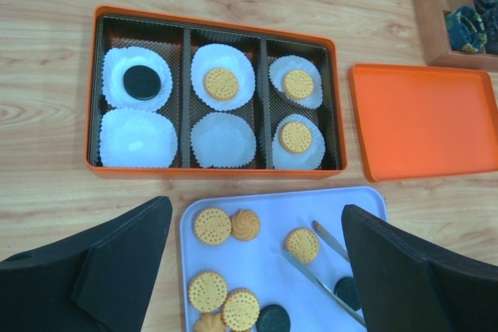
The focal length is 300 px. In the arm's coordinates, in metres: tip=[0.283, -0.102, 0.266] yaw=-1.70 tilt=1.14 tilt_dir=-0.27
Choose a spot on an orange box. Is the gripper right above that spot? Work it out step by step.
Orange box: pixel (172, 34)
Going straight down, the gripper lands at: (203, 228)
Error right in the picture: about -0.058 m
Error up in the picture: about 0.248 m
Picture right, in the arm's axes = (cos(yaw), sin(yaw)) = (cos(-1.70), sin(-1.70)) = (-0.129, -0.992)
Picture up, in the arm's axes = (-sin(yaw), cos(yaw)) = (0.992, -0.129)
Move = error right * picture right + error up * picture up = -0.058 * (-0.129, -0.992) + 0.248 * (0.992, -0.129) = (0.253, 0.026) m
Goal = tip + move = (0.283, -0.102) + (0.253, 0.026) = (0.536, -0.076) m
Length of the move = sqrt(0.253^2 + 0.026^2) = 0.254 m
Lined up (within 0.02 m)? 0.254 >= 0.02, so no
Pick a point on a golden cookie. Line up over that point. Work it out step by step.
Golden cookie: pixel (207, 287)
Going straight down, the gripper lands at: (203, 228)
Error right in the picture: about 0.009 m
Error up in the picture: about -0.070 m
Picture right, in the arm's axes = (cos(yaw), sin(yaw)) = (cos(-1.70), sin(-1.70)) = (-0.129, -0.992)
Picture up, in the arm's axes = (-sin(yaw), cos(yaw)) = (0.992, -0.129)
Move = error right * picture right + error up * picture up = 0.009 * (-0.129, -0.992) + (-0.070) * (0.992, -0.129) = (-0.071, 0.000) m
Goal = tip + move = (0.283, -0.102) + (-0.071, 0.000) = (0.212, -0.102) m
Length of the move = sqrt((-0.071)^2 + 0.000^2) = 0.071 m
Lined up before the move (within 0.02 m)? 0.071 >= 0.02, so no
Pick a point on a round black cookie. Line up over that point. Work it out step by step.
Round black cookie: pixel (274, 318)
Going straight down, the gripper lands at: (203, 228)
Error right in the picture: about 0.096 m
Error up in the picture: about -0.110 m
Picture right, in the arm's axes = (cos(yaw), sin(yaw)) = (cos(-1.70), sin(-1.70)) = (-0.129, -0.992)
Picture up, in the arm's axes = (-sin(yaw), cos(yaw)) = (0.992, -0.129)
Move = error right * picture right + error up * picture up = 0.096 * (-0.129, -0.992) + (-0.110) * (0.992, -0.129) = (-0.122, -0.081) m
Goal = tip + move = (0.283, -0.102) + (-0.122, -0.081) = (0.161, -0.183) m
Length of the move = sqrt((-0.122)^2 + (-0.081)^2) = 0.146 m
Lined up before the move (within 0.02 m)? 0.146 >= 0.02, so no
